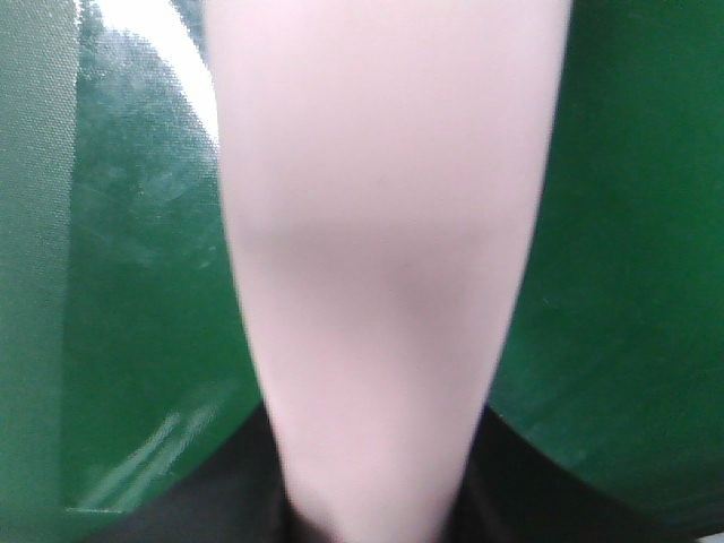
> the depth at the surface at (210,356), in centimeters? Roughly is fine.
23 cm from the camera.
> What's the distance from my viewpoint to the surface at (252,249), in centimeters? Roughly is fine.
Close to 8 cm.
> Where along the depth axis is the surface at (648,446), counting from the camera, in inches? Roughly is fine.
I'd say 9 in.
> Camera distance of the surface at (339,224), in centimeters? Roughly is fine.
I'd estimate 7 cm.
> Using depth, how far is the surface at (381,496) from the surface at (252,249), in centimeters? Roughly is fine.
It comes to 4 cm.
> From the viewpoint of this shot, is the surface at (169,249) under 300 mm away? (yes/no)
yes
